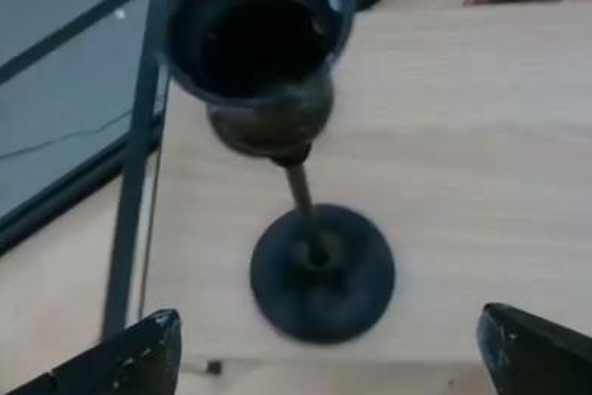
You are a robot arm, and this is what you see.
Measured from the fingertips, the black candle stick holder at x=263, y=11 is 0.065 m away.
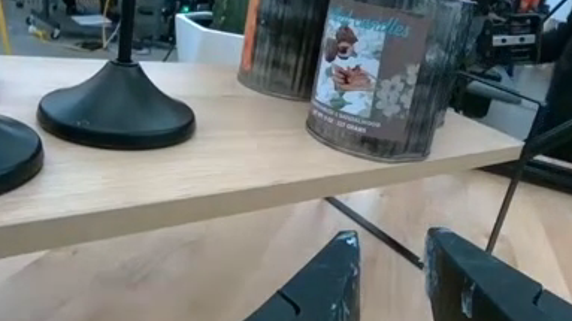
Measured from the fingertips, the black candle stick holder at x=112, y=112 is 0.158 m away.
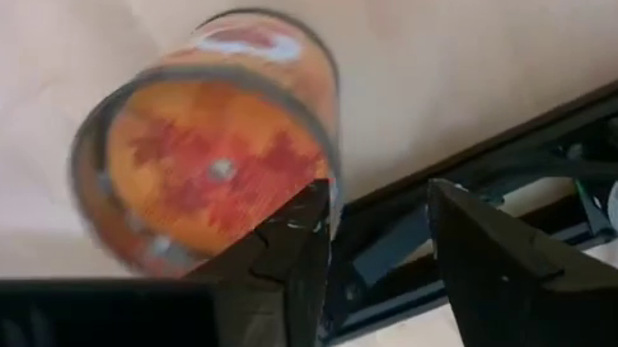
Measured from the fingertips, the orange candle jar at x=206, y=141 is 0.058 m away.
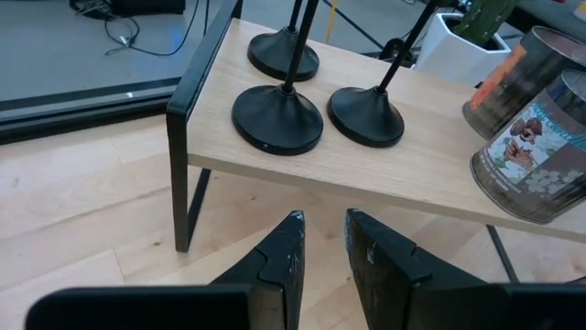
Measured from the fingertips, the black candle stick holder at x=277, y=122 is 0.109 m away.
